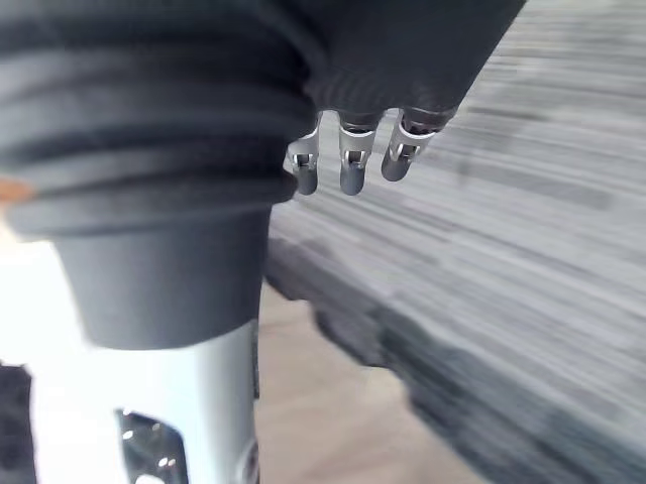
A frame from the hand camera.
Question: What distance is there between pixel (x=541, y=159) and pixel (x=108, y=448) in meters?
Answer: 0.691

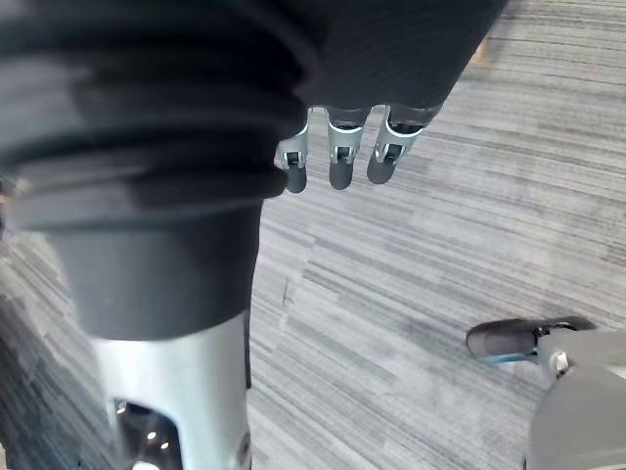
Question: What distance is there between pixel (x=443, y=172) and pixel (x=327, y=313) in meters?
Answer: 0.371

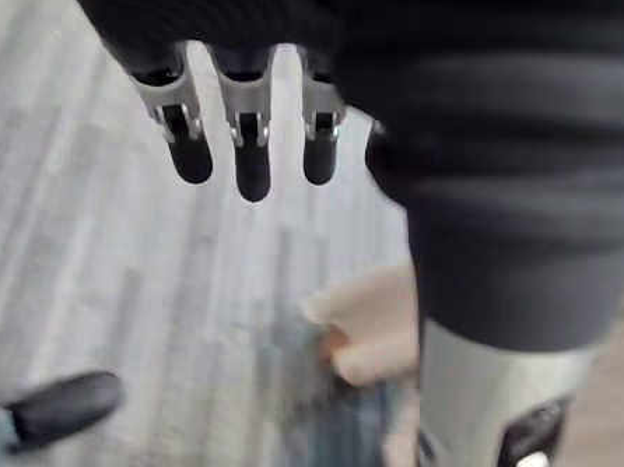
Question: What distance is there between pixel (x=195, y=343) and pixel (x=186, y=137) in meters?
Answer: 0.501

